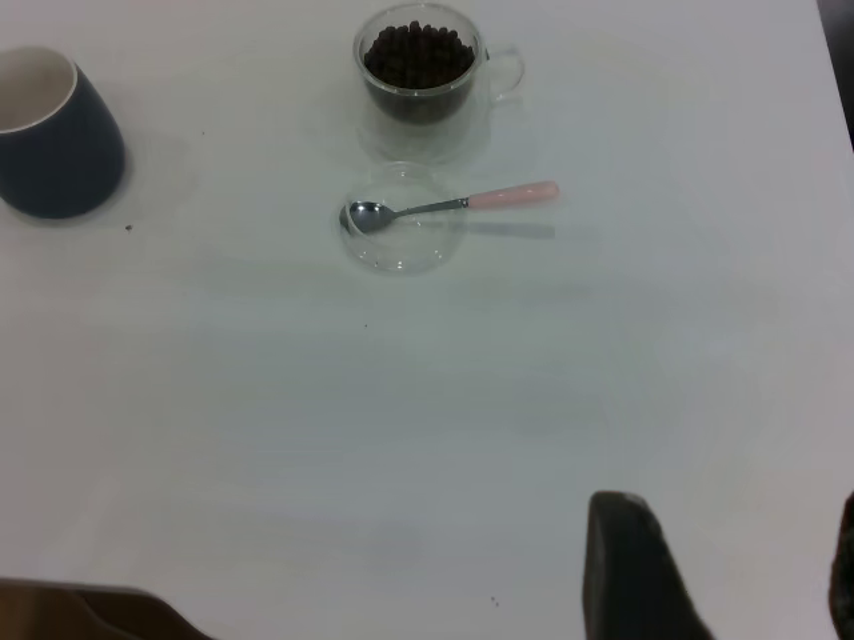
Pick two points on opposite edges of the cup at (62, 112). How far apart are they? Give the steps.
Actual size ≈ 10.6 cm
Edges: (62, 55), (62, 217)
Apparent size = 217 - 55 = 162 px
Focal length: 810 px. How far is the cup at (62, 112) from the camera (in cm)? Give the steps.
Depth = focal length × actual size / apparent size = 810 × 10.6 / 162 = 53.0 cm
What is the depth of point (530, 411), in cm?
49.6
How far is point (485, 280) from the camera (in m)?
0.542
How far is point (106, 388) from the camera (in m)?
0.510
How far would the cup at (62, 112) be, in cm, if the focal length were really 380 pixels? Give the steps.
Depth = focal length × actual size / apparent size = 380 × 10.6 / 162 = 24.9 cm
